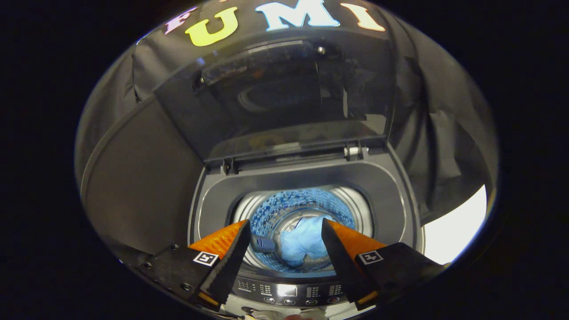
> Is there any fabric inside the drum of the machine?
Yes
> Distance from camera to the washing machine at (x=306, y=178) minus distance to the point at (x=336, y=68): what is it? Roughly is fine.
126 mm
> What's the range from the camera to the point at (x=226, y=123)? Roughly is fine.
211 mm
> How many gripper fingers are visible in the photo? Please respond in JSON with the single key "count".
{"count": 2}
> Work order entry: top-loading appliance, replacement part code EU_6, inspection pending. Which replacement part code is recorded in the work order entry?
EU_6
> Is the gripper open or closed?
Open
